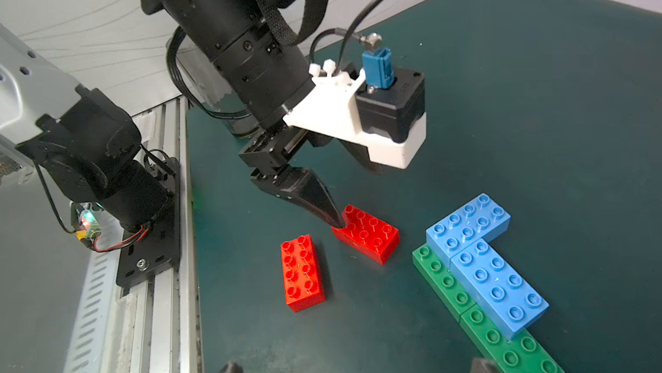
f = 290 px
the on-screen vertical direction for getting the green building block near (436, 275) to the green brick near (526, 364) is down
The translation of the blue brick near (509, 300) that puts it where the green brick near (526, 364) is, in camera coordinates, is 1.0cm to the right, 4.1cm down and 0.5cm back.
